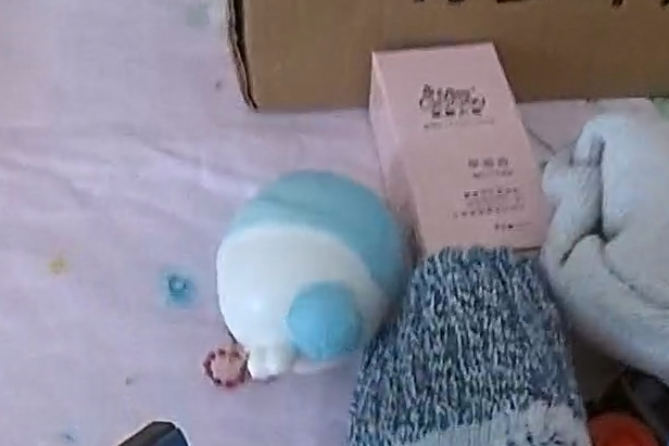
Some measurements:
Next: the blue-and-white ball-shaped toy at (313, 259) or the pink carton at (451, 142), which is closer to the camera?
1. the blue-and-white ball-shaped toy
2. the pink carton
1

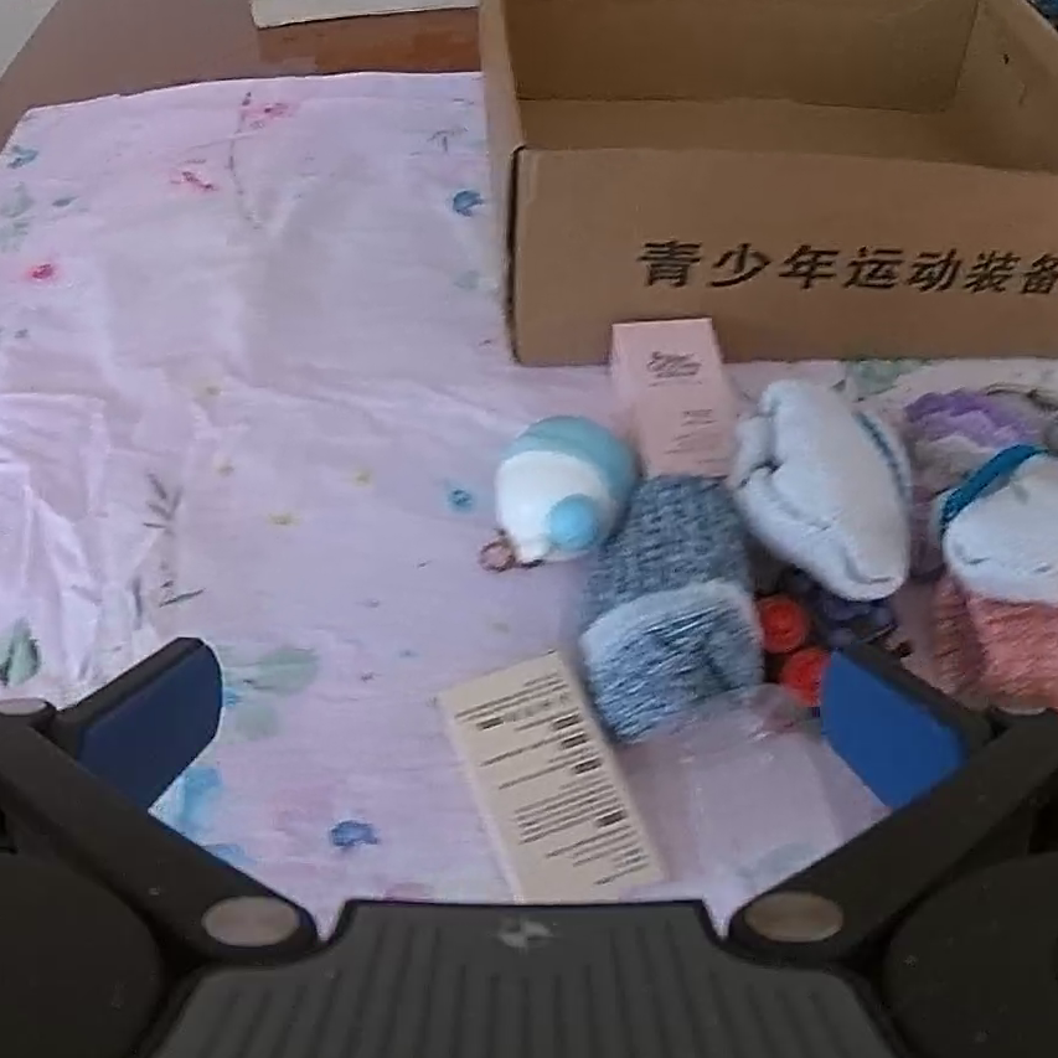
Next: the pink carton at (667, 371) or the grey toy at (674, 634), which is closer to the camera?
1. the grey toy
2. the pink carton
1

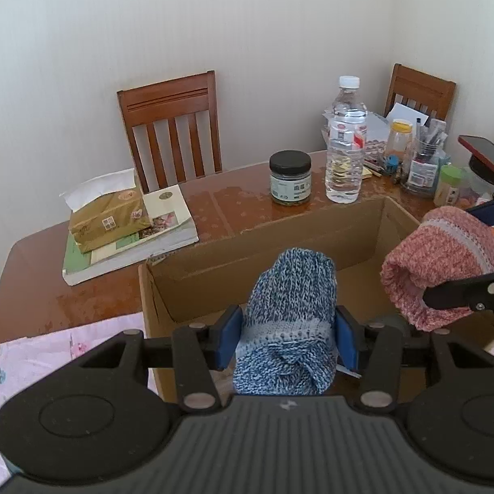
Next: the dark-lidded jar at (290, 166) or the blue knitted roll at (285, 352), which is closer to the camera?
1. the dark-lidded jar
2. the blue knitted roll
2

